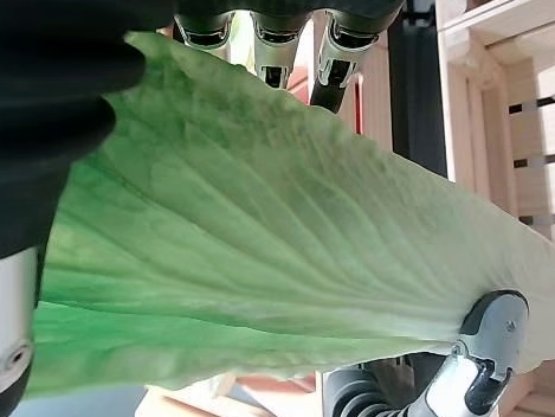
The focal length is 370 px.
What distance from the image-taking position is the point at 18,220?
0.057 meters

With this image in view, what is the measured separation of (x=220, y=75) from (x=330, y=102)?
8.5 cm

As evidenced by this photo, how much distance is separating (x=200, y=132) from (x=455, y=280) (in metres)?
0.136

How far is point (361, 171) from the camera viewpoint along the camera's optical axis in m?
0.115

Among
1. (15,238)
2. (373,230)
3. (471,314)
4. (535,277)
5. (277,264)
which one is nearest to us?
(15,238)

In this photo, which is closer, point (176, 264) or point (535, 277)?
point (176, 264)

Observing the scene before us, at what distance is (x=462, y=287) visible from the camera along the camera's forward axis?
0.581ft

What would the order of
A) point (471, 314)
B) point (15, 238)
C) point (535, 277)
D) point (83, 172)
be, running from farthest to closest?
point (535, 277) > point (471, 314) > point (83, 172) > point (15, 238)

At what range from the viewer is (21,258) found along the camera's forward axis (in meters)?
0.062

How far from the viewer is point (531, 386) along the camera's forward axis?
19.64 inches

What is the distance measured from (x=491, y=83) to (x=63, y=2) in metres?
0.585

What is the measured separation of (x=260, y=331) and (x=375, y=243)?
0.158 ft

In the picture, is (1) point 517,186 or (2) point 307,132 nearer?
(2) point 307,132

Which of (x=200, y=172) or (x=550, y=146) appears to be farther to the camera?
(x=550, y=146)

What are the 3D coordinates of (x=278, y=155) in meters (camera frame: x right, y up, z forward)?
(0.000, 0.014, 0.098)

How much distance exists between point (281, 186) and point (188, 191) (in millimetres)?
24

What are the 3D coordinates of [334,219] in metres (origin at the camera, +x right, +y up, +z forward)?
(0.016, -0.003, 0.108)

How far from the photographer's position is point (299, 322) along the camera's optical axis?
12.0cm

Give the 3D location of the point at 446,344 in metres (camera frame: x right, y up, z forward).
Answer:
(0.080, -0.065, 0.185)

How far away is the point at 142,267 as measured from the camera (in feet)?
0.291

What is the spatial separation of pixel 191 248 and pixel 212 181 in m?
0.017

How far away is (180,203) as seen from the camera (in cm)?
8.9

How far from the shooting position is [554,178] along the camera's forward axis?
0.529 m
